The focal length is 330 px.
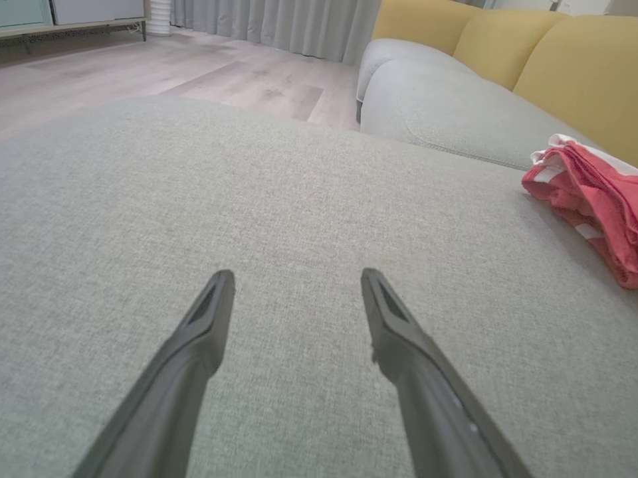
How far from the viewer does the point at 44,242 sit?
0.179 m

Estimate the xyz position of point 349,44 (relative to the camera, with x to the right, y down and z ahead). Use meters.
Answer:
(0.307, -1.955, 3.342)

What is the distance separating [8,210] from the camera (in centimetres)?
19.4

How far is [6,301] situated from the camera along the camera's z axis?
0.148 meters

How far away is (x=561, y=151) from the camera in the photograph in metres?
0.280

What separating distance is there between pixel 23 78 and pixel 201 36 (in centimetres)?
214.7

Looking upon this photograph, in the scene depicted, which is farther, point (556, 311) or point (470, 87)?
point (470, 87)

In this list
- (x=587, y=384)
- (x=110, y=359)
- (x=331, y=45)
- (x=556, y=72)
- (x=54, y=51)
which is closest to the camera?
(x=110, y=359)

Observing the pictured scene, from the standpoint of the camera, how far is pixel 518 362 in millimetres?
180

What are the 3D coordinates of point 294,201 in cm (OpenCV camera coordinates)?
(-1.9, -2.9, 25.3)

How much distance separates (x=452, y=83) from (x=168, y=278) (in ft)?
3.626

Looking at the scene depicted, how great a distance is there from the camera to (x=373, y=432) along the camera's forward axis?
5.54 inches

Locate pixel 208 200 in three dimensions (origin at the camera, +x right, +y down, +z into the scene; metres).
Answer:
(-0.081, -0.028, 0.235)

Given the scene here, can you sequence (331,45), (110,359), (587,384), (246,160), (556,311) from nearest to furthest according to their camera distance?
(110,359) → (587,384) → (556,311) → (246,160) → (331,45)

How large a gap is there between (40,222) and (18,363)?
100 millimetres

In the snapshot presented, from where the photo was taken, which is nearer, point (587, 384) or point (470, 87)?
point (587, 384)

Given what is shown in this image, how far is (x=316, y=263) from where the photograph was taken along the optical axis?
207 mm

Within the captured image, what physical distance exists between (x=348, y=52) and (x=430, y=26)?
1109 millimetres

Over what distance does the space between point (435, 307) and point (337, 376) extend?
0.256ft

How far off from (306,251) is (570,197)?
0.787 feet

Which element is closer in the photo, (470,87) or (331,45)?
(470,87)

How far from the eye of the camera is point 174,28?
3289 mm

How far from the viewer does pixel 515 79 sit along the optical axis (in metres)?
1.537
